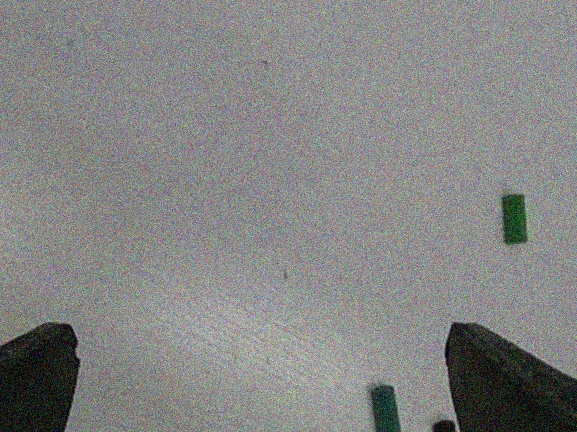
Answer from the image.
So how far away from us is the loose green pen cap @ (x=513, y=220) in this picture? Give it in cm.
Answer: About 41.2 cm from the camera.
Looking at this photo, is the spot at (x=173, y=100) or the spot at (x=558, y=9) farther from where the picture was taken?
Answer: The spot at (x=558, y=9) is more distant.
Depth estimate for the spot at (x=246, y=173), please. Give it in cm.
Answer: The camera is 33.8 cm from the spot at (x=246, y=173).
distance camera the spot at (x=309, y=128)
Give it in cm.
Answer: Estimated at 35.7 cm.
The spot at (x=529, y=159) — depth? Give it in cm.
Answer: I'd estimate 42.9 cm.
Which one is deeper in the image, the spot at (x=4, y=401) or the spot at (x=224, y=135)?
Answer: The spot at (x=224, y=135) is further away.
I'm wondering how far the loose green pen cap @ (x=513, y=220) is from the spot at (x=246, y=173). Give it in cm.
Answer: Approximately 17.4 cm.
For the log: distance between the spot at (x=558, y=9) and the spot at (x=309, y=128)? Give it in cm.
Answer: Approximately 20.8 cm.
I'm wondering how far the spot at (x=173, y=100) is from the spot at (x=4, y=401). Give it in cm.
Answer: Roughly 22.9 cm in a straight line.
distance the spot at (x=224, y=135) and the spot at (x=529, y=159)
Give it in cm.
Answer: ~20.5 cm
